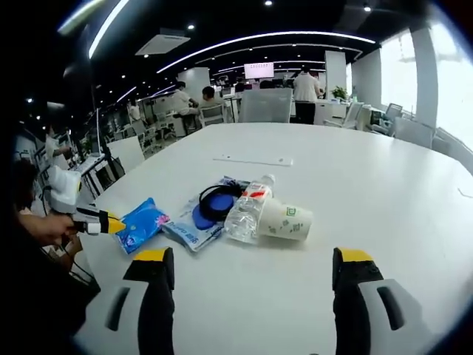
Q: Tell me how far into the scene the paper cup at (x=281, y=220) sits, measured from the camera.
A: ~25.4 cm
Q: Give me the depth of the blue packet at (x=143, y=222).
A: ~29.4 cm
Q: Set the gripper width for the paper cup at (x=281, y=220): how wide is it?
A: ~5.8 cm
